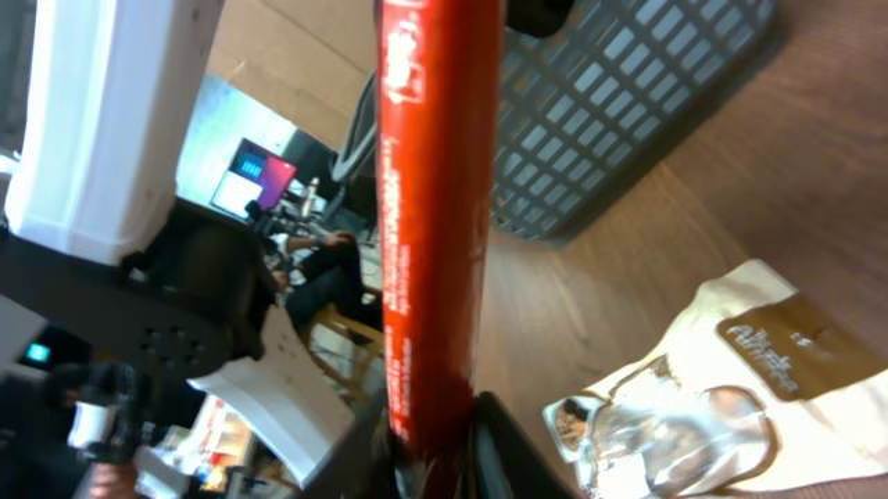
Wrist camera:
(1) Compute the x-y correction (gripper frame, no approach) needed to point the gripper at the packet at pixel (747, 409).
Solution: right: 0.196 metres, down: 0.142 metres
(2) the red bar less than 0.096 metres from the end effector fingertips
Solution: yes
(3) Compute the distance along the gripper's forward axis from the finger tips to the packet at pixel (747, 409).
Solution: 0.147 metres
